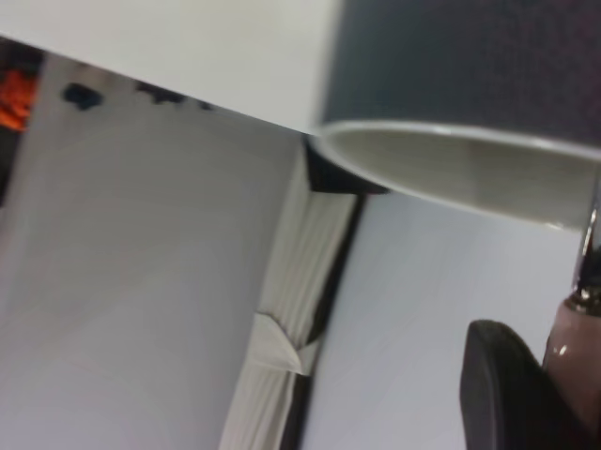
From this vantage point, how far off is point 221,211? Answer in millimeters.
1275 millimeters
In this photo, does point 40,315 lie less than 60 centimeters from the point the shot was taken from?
nope
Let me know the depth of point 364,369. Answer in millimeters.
888 millimeters
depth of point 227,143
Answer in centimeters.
127.3 centimeters
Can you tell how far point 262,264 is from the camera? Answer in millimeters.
1313 millimeters
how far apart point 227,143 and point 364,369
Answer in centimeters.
62.1 centimeters
